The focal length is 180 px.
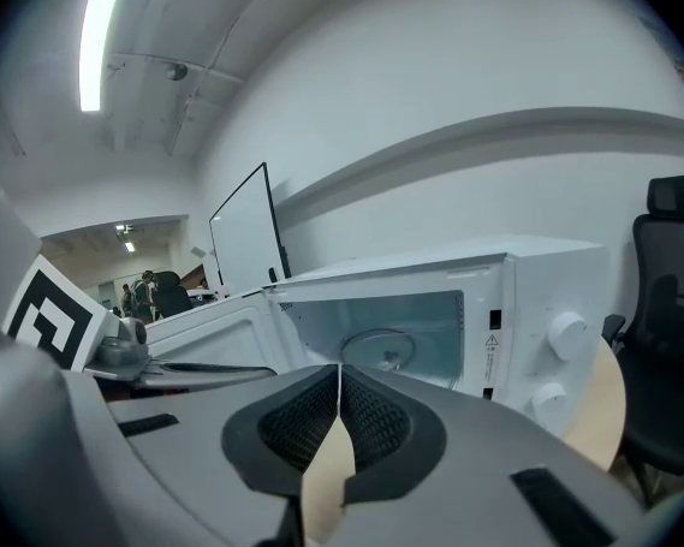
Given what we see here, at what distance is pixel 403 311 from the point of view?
459 millimetres

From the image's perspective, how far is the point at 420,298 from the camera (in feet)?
1.39

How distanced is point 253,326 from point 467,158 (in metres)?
1.04

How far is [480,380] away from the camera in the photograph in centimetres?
16.3

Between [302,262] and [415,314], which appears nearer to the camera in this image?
[415,314]

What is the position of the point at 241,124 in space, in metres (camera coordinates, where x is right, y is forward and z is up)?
(-1.007, 1.397, 1.492)

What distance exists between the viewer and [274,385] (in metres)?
0.07

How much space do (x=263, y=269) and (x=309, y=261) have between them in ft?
1.14

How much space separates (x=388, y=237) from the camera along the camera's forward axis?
3.254 ft

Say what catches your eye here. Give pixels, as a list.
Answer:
- microwave knobs (569, 331)

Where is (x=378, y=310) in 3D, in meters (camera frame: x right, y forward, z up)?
(0.101, 0.497, -0.105)

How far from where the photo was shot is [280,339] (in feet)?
1.01

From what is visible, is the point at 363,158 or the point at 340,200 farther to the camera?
the point at 340,200

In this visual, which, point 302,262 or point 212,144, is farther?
point 212,144

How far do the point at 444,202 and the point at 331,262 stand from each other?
0.79 meters

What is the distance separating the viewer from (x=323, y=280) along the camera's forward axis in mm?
242

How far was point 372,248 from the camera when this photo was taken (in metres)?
1.07

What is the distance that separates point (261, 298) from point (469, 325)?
300 mm
